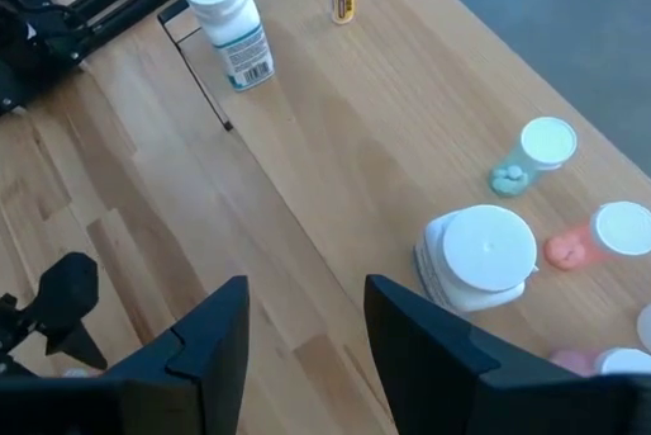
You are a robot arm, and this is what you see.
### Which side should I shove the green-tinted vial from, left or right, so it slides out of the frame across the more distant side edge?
right

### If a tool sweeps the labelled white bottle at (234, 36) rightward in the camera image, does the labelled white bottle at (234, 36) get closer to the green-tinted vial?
yes

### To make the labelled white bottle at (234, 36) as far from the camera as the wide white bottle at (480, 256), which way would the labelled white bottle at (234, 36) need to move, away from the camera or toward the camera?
toward the camera

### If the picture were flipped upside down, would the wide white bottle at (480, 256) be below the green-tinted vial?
no

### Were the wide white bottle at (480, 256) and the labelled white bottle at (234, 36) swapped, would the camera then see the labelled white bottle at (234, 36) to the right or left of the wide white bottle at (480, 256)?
right

